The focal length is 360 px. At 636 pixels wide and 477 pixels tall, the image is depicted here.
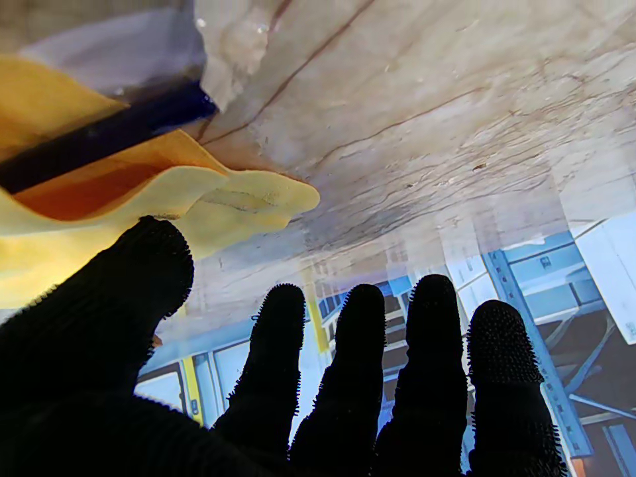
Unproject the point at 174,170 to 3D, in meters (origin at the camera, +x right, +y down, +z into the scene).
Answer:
(-0.031, -0.015, 0.079)

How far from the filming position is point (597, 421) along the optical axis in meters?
0.301

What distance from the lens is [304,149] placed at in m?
0.097

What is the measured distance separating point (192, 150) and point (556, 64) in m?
0.087

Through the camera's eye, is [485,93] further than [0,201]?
Yes

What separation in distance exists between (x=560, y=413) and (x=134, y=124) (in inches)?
15.57

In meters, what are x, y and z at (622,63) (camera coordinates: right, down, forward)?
(0.077, -0.044, 0.090)

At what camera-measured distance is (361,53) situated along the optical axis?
0.069 meters

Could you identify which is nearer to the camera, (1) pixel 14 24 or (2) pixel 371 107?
(1) pixel 14 24

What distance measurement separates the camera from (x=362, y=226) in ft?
0.592

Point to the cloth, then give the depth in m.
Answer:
(14,219), 0.074 m

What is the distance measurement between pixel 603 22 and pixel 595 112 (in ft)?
0.160

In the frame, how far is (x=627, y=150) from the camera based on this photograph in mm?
154

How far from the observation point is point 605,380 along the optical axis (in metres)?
0.307

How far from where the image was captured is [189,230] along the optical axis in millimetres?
123

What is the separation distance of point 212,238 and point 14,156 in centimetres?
7.5

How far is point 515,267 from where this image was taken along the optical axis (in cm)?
36.5

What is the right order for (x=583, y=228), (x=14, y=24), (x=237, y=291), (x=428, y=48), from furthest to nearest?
(x=583, y=228) > (x=237, y=291) > (x=428, y=48) > (x=14, y=24)

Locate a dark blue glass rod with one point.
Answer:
[99,136]
